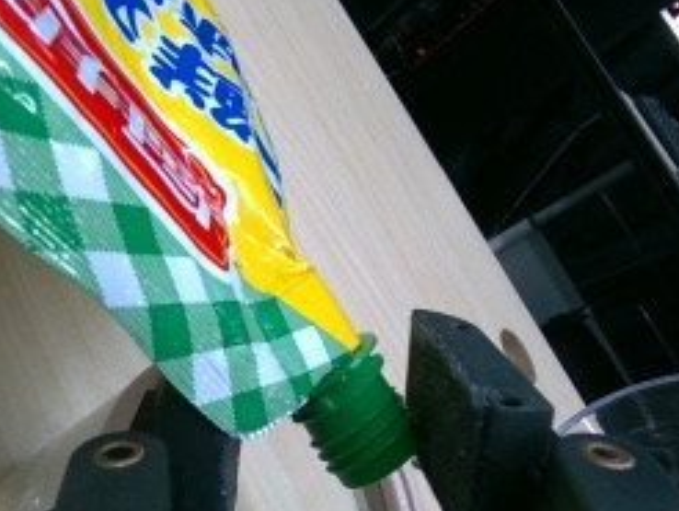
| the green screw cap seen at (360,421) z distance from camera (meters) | 0.095 |
